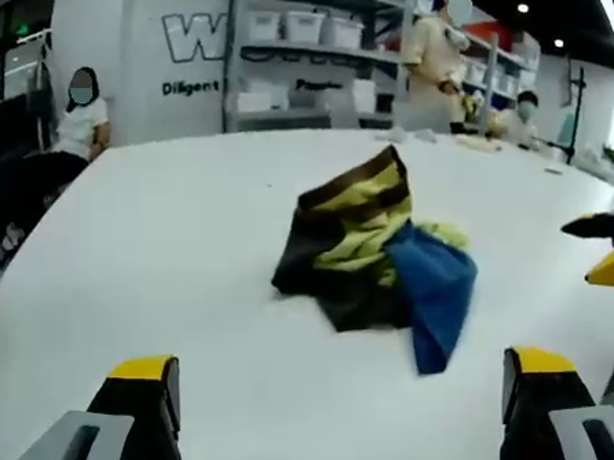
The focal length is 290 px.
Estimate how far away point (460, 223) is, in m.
0.47
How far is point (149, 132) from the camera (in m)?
2.10
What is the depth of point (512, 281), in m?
0.33
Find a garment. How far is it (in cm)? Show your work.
Location: (375, 270)
Endpoints: (297, 203), (470, 292)
Size in the image = √((470 - 297)² + (292 - 203)²) = 195 px
True size ≈ 19.5 cm
Depth = focal length · true size / size in the image = 290 · 19.5 / 195 = 29.0 cm
